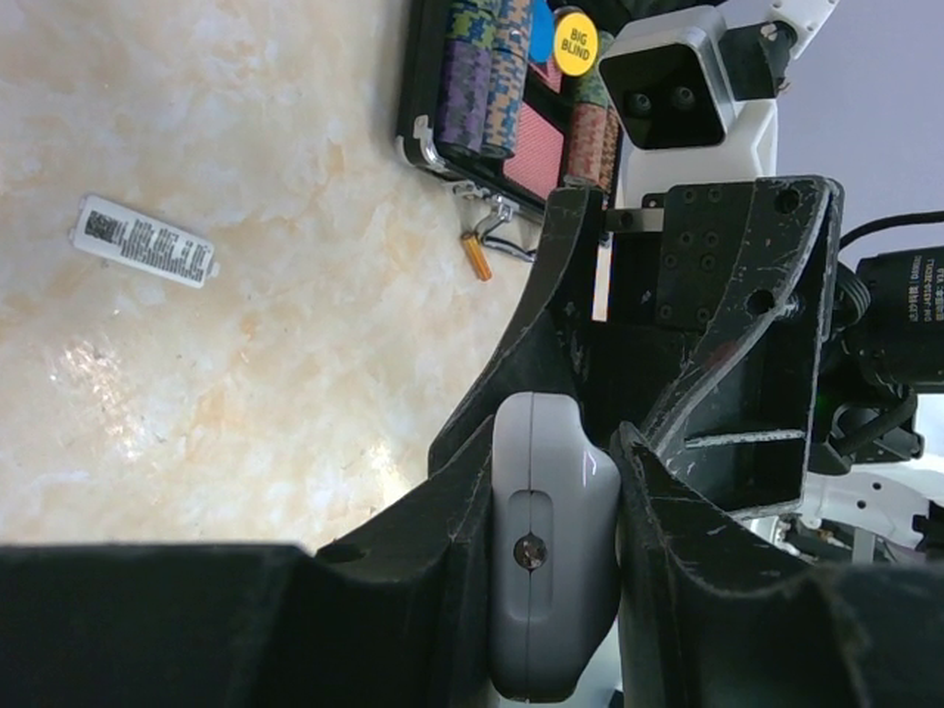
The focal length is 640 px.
To grasp the small labelled tag at (117, 235), the gripper must open about 2.3 centimeters.
The yellow chip at (577, 40) lies at a distance from the small labelled tag at (117, 235) of about 41.2 centimeters.
From where the picture was taken, the yellow chip is about 55.4 centimeters away.
